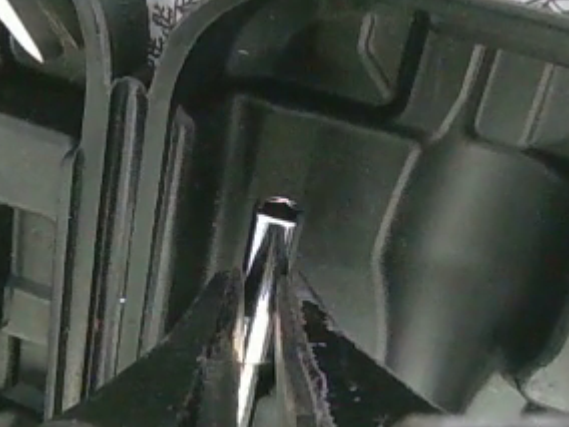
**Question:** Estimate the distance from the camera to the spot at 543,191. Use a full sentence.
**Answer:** As far as I can tell, the spot at 543,191 is 13.4 cm from the camera.

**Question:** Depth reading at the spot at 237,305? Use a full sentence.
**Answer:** Relative to the camera, the spot at 237,305 sits at a depth of 12.6 cm.

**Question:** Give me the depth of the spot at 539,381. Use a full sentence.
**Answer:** The spot at 539,381 sits 14.2 cm from the camera.

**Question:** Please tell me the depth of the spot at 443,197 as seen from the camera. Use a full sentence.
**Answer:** The camera sees the spot at 443,197 at a depth of 13.7 cm.

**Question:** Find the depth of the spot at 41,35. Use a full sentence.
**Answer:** The spot at 41,35 sits 14.5 cm from the camera.

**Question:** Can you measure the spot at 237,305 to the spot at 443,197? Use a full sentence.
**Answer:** A string stretched from the spot at 237,305 to the spot at 443,197 would measure 4.1 cm.

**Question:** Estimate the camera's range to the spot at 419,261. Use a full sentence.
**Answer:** From the viewpoint of this photo, the spot at 419,261 is 14.2 cm away.

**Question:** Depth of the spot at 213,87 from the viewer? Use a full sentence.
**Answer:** The camera is separated from the spot at 213,87 by 14.2 cm.

